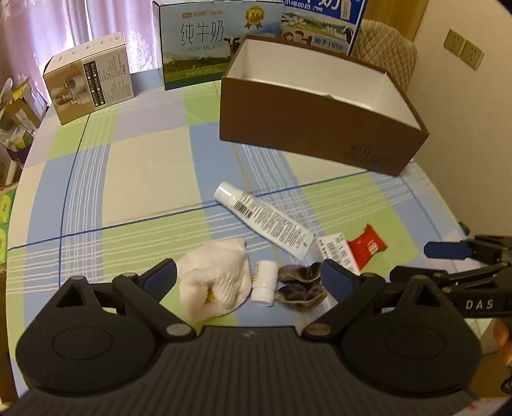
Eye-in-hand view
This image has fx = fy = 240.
**Question:** In a smallest-to-largest lineup, would putting the white tube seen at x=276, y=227 before the brown box seen at x=310, y=100 be a mistake?
**Answer:** No.

**Question:** If a label said the white tube is longer than the brown box seen at x=310, y=100, would the label be inaccurate?
**Answer:** Yes.

